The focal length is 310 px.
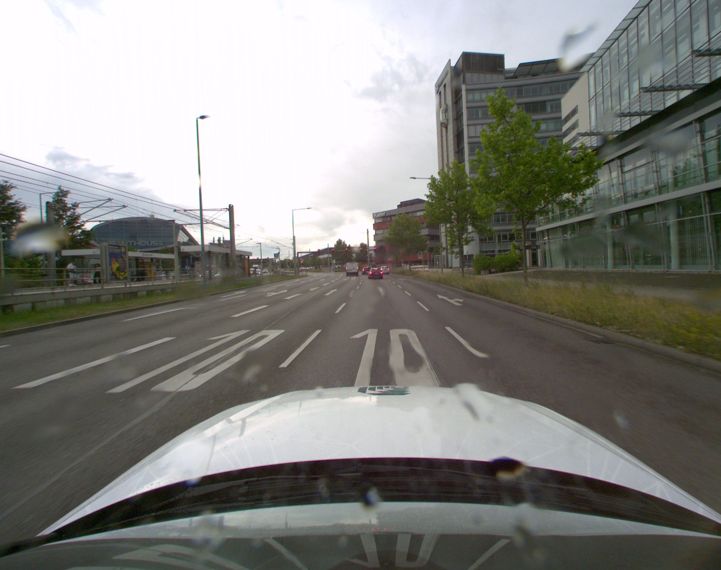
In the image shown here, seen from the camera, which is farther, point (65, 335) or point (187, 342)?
point (65, 335)

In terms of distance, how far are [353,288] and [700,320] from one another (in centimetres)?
1972

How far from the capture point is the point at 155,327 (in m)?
9.21

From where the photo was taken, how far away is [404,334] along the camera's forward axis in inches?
287

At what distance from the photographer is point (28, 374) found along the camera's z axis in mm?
5276

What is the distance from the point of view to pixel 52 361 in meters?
5.94

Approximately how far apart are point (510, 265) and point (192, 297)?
30813 mm

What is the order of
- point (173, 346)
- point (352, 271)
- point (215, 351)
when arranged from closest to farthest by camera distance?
point (215, 351)
point (173, 346)
point (352, 271)

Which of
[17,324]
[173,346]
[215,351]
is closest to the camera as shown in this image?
[215,351]

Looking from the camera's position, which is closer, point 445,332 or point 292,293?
point 445,332

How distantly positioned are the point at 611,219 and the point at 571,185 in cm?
1475

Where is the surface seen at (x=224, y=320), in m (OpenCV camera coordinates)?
(-4.23, 1.08, 10.21)

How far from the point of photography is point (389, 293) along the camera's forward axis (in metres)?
19.2

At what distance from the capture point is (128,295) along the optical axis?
1643 centimetres

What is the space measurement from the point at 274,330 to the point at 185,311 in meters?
6.33

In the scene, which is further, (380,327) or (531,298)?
(531,298)

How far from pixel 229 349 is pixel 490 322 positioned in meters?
6.54

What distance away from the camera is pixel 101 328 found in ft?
31.0

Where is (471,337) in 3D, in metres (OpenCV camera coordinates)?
(2.48, 1.13, 6.86)

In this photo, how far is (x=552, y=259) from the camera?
97.7 feet

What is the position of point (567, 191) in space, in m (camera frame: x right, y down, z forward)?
(9.29, -4.11, 13.27)

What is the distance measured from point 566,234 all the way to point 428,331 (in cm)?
2654

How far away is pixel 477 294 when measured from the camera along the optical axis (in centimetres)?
1573
